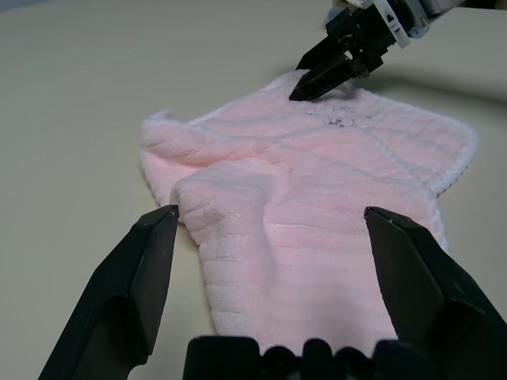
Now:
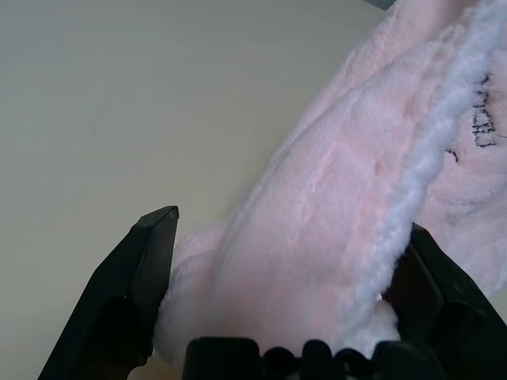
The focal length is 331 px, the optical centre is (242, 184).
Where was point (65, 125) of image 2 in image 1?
[45, 117]
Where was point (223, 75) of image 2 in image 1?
[140, 61]
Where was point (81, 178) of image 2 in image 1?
[71, 135]
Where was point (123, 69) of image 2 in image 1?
[67, 79]
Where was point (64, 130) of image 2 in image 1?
[45, 120]
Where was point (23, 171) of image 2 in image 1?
[32, 144]
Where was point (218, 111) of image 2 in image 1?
[145, 80]
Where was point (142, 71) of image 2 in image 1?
[81, 77]
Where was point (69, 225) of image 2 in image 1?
[76, 155]
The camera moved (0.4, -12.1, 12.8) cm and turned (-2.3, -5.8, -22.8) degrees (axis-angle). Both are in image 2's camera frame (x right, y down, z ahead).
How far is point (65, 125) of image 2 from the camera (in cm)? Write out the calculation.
Same point in image 1: (45, 117)
Lens distortion: small
Without the rotation = (45, 117) rotated by (2.3, 5.8, 22.8) degrees = (126, 44)
Disparity in y = 44 - 125 = -81 px
Pixels from centre = 44 - 184 = -140 px
Depth = (focal length * move down - pixels from centre * move ahead) / disparity = (331 * (-12.1) - (-140) * 12.8) / (-81) = (-4005.1 - (-1792)) / (-81) = -2213.1 / (-81) = 27.3 cm
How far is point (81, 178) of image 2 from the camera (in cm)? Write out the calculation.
Same point in image 1: (71, 135)
Lens distortion: small
Without the rotation = (71, 135) rotated by (2.3, 5.8, 22.8) degrees = (142, 70)
Disparity in y = 70 - 178 = -108 px
Pixels from centre = 70 - 184 = -114 px
Depth = (focal length * move down - pixels from centre * move ahead) / disparity = (331 * (-12.1) - (-114) * 12.8) / (-108) = (-4005.1 - (-1459.2)) / (-108) = -2545.9 / (-108) = 23.6 cm
